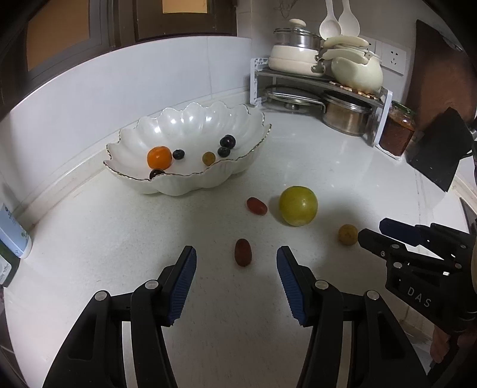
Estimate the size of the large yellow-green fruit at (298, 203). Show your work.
Actual size ≈ 4.7 cm
Edge pixels: (298, 186), (298, 226)
Size in pixels = 226 − 186 = 40 px
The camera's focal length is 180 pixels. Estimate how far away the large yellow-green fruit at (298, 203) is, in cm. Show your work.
Distance = focal length × actual size / size in pixels = 180 × 4.7 / 40 = 21.1 cm
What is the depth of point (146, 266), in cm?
18.5
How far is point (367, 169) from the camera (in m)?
0.31
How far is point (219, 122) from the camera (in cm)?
36.9
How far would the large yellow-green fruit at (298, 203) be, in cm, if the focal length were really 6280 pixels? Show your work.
Distance = focal length × actual size / size in pixels = 6280 × 4.7 / 40 = 737.9 cm
